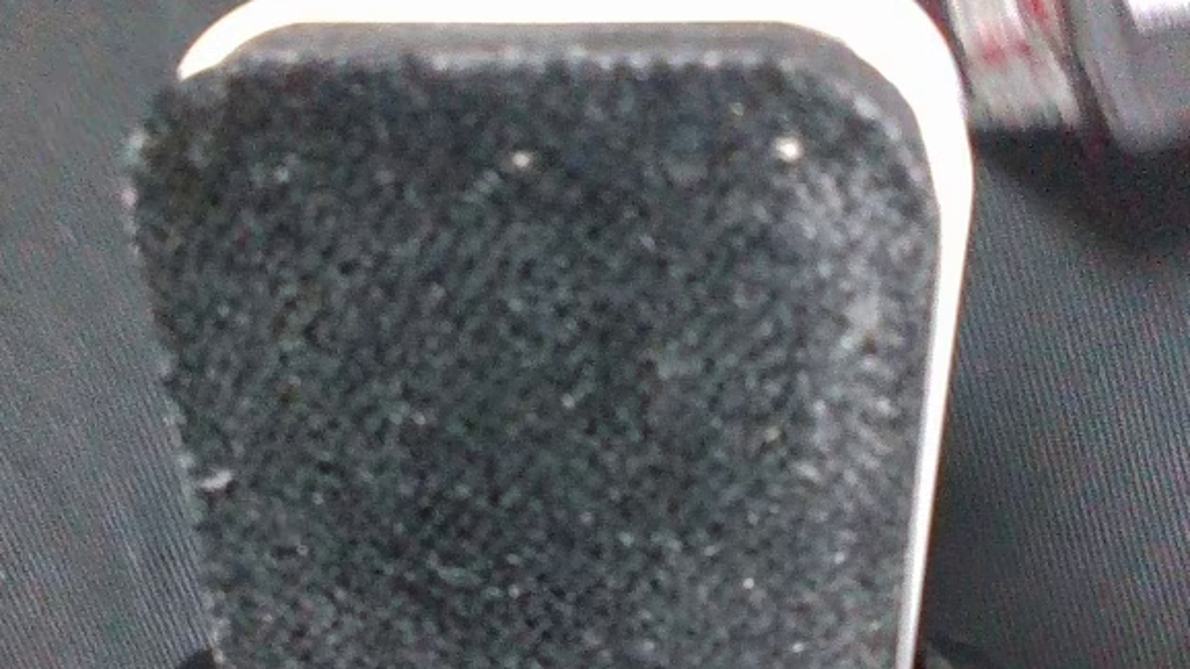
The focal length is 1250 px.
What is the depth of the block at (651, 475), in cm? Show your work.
True span: about 4.9 cm
Endpoints: (188, 475), (911, 475)
Span in pixels = 911 - 188 = 723 px
Depth = focal length * true span / span in pixels = 1250 * 4.9 / 723 = 8.5 cm
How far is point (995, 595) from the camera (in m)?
0.297
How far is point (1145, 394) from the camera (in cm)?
29.0
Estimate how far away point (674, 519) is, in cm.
8.5
